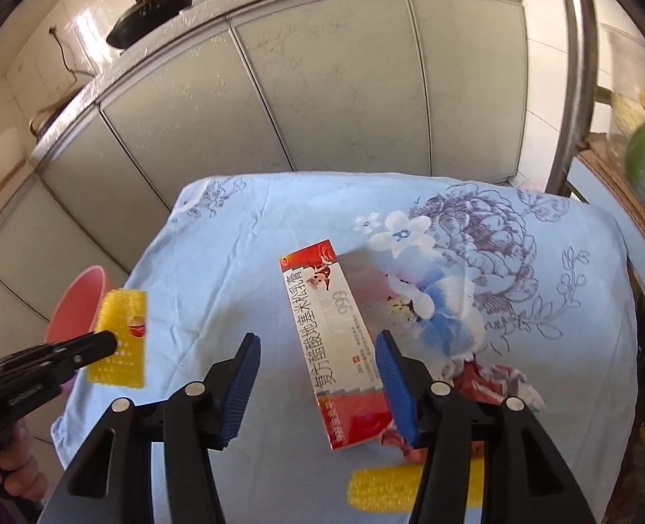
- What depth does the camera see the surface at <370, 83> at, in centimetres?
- Roughly 51.9 centimeters from the viewpoint.
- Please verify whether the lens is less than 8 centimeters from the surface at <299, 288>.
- No
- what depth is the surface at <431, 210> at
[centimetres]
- Close to 20.6 centimeters.
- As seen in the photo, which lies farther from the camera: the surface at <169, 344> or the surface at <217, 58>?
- The surface at <217, 58> is farther.
